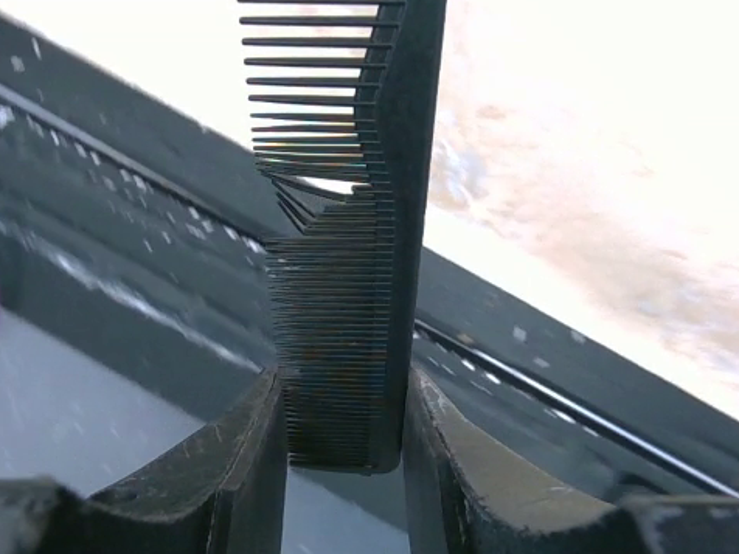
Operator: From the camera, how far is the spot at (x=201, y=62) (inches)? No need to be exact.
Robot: 11 inches
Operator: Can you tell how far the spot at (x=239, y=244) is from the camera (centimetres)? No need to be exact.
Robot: 31 centimetres
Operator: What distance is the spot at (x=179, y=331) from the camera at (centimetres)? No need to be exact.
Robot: 33 centimetres
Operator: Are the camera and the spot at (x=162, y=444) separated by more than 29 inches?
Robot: no
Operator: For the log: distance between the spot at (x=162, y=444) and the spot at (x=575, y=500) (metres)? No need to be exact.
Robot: 0.33 metres
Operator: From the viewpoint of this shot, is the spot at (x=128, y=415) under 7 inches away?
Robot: no
